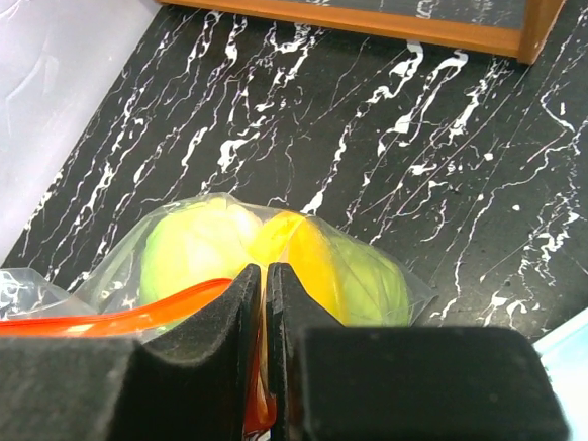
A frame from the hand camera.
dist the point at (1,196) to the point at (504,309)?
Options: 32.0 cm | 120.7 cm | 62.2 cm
62.2 cm
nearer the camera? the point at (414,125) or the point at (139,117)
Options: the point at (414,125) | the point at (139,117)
the point at (414,125)
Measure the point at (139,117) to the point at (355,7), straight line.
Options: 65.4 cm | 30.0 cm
30.0 cm
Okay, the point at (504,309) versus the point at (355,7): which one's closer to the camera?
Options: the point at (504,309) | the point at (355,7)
the point at (504,309)
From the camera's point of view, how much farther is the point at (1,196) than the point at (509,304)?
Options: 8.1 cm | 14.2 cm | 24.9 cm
24.9 cm
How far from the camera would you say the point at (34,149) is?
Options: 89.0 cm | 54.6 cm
54.6 cm
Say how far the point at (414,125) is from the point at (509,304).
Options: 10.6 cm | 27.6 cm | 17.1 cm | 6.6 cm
17.1 cm
